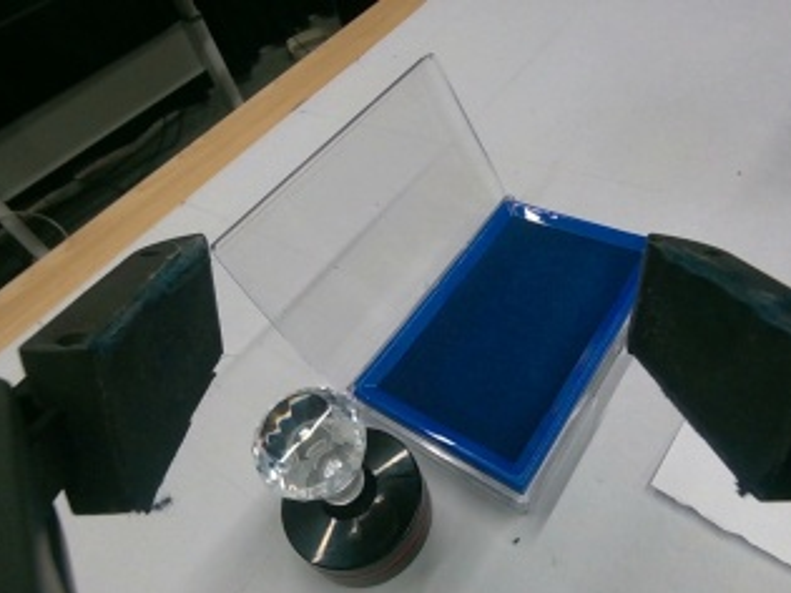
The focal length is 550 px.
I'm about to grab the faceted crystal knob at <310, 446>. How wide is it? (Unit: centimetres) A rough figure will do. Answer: approximately 3 centimetres
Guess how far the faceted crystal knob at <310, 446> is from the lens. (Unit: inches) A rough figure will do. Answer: approximately 6 inches
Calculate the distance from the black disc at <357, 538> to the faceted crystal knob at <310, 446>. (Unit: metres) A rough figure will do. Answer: approximately 0.05 metres
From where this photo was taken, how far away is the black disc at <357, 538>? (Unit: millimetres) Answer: approximately 182 millimetres
